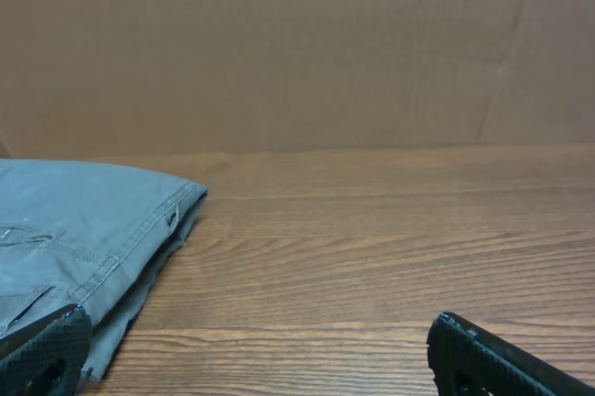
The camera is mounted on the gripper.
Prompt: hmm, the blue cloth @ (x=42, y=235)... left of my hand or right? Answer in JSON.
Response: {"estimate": "left"}

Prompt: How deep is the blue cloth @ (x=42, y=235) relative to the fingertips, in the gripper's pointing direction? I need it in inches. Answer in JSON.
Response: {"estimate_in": 7.4}

